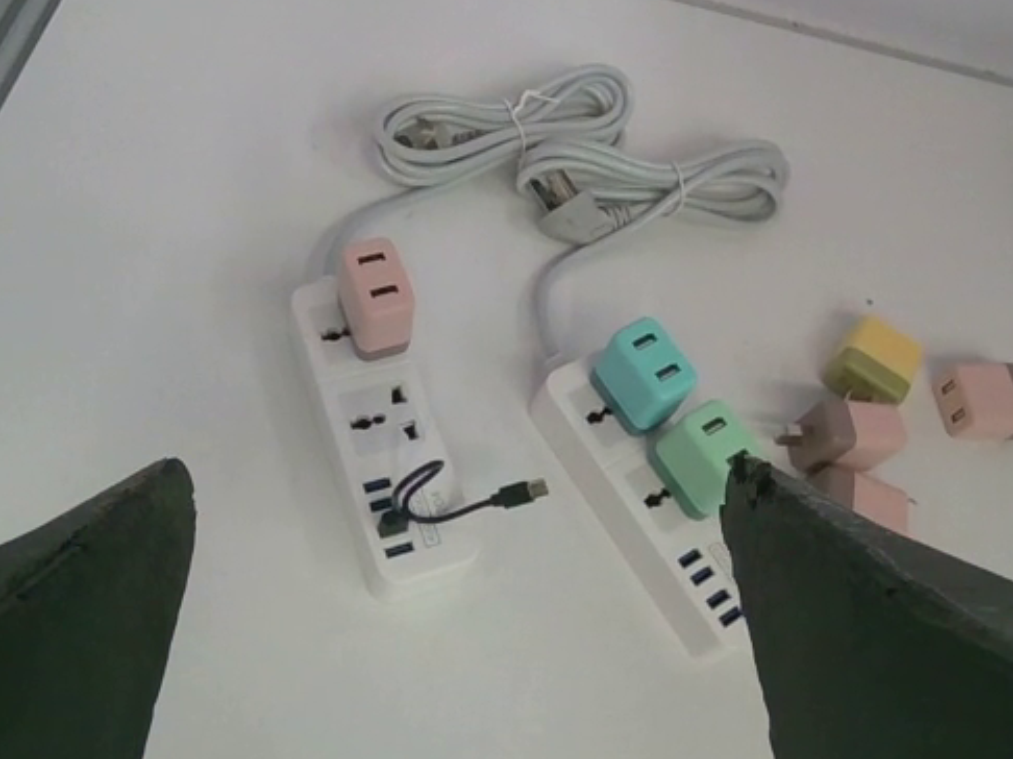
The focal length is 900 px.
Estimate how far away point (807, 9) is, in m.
0.681
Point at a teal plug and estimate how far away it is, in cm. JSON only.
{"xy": [640, 374], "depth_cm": 40.8}
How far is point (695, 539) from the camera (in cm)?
42.1
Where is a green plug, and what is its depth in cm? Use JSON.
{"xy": [699, 455], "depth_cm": 39.7}
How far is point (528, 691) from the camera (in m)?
0.403
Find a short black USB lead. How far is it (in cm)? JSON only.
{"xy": [515, 495], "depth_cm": 39.0}
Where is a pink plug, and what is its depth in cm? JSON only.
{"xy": [378, 295], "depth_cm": 40.3}
